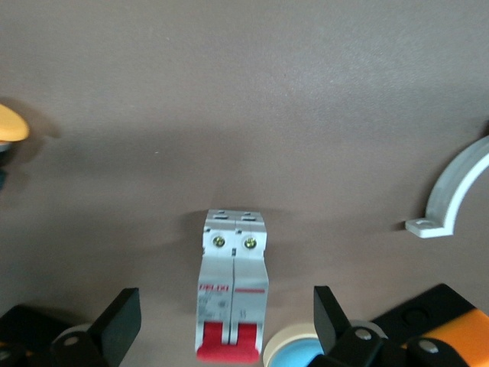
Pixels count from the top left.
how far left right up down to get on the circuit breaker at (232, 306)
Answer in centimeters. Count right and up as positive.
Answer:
0.4, -0.1
